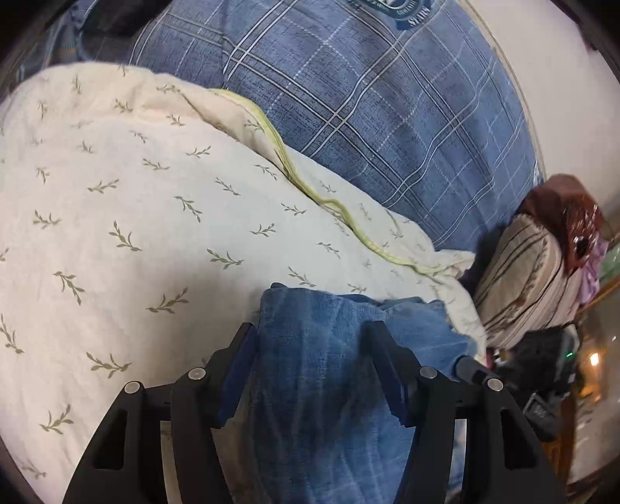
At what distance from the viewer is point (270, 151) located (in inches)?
8.17

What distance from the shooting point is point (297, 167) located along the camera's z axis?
9.33 inches

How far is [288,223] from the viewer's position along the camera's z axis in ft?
0.649

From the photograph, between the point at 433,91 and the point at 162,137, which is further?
the point at 433,91

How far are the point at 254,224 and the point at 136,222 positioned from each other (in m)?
0.086

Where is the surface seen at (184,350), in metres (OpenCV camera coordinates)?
(-0.067, 0.045, 0.108)

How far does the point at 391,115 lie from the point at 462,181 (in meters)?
0.168

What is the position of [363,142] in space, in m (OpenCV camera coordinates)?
(0.061, -0.145, 0.259)

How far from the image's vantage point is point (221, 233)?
6.06 inches

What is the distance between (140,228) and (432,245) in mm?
392

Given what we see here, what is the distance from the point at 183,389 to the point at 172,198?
12.3 centimetres

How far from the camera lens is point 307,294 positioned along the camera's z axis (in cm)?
11.8

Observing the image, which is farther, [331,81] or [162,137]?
[331,81]

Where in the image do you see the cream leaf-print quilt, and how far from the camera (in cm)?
[136,194], 12.0 cm

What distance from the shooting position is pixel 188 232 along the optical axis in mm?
137

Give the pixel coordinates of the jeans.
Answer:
[329,388]

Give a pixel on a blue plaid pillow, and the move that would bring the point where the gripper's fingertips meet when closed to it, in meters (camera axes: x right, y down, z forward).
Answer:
(368,116), offset (0.066, -0.206, 0.108)

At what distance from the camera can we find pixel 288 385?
0.325 ft

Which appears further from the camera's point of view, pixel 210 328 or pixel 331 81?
pixel 331 81

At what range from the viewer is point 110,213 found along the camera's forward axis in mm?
103
